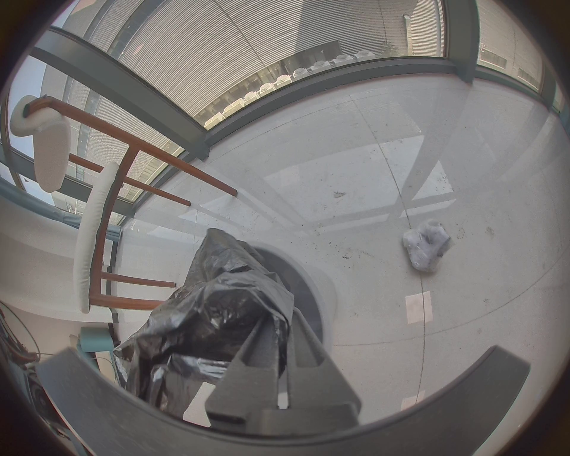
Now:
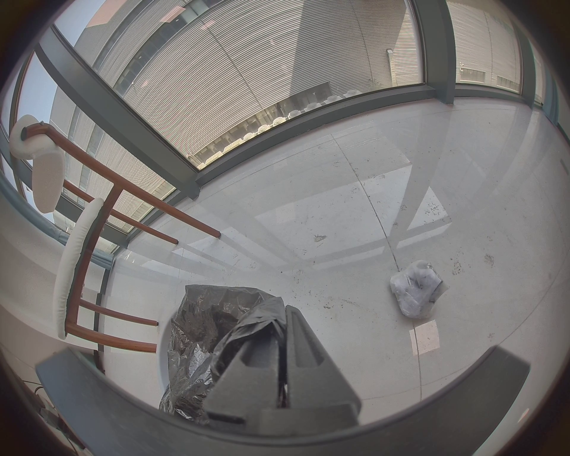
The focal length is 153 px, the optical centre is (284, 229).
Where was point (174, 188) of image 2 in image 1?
[182, 149]
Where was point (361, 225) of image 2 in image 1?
[378, 184]
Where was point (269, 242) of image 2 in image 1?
[289, 198]
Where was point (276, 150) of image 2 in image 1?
[291, 109]
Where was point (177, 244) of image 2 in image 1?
[190, 206]
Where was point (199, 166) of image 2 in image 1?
[207, 127]
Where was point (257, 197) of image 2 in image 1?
[274, 155]
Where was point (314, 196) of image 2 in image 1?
[334, 154]
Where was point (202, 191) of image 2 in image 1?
[211, 151]
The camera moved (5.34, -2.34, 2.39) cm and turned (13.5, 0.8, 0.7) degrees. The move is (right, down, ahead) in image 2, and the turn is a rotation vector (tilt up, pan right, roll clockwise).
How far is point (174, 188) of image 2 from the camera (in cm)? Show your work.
Match in image 1: (182, 149)
Lens distortion: too large to triangulate
Estimated depth ≈ 91.8 cm
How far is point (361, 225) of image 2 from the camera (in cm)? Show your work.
Match in image 1: (378, 184)
Lens distortion: too large to triangulate
Estimated depth ≈ 36.1 cm
